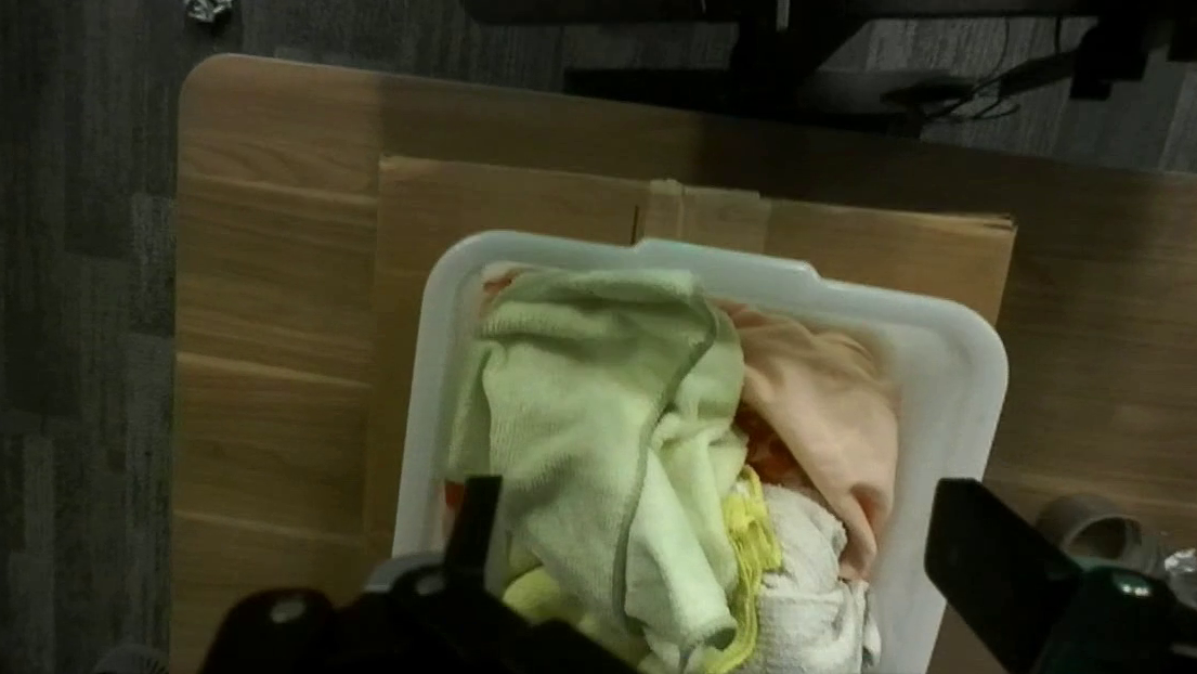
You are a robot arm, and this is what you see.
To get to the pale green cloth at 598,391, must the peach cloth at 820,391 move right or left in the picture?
left
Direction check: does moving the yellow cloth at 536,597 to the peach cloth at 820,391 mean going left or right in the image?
right
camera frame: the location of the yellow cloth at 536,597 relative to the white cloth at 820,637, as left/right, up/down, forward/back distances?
13.6 cm left, 0.7 cm up and 4.5 cm forward
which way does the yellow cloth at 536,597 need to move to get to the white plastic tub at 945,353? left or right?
right
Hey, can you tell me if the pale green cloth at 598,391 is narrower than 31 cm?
yes
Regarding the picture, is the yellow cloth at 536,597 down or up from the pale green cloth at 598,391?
down
